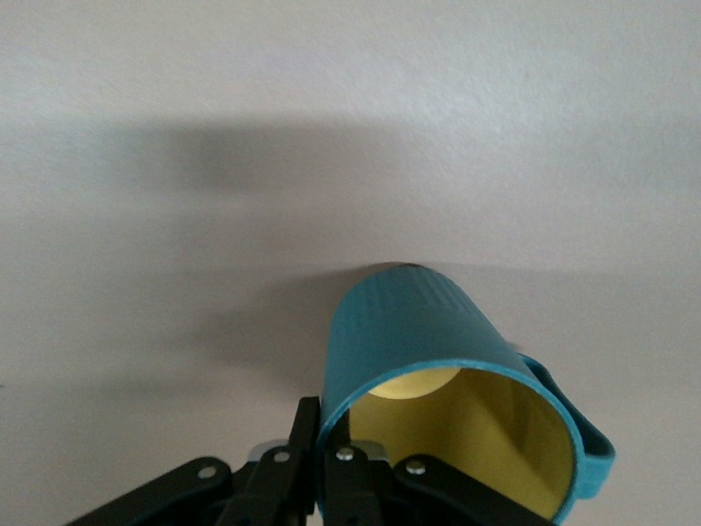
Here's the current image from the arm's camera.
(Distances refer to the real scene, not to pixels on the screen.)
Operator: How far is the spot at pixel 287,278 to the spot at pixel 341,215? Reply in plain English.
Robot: Around 42 mm, point to point.
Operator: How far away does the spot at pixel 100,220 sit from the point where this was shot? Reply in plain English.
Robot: 205 mm or so.
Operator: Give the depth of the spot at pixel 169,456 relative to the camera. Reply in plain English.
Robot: 246 mm, roughly.
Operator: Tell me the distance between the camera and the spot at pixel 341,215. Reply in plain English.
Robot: 203 mm or so.
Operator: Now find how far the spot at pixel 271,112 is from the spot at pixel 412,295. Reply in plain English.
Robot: Around 102 mm, point to point.
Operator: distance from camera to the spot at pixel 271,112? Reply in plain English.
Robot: The spot at pixel 271,112 sits about 189 mm away.
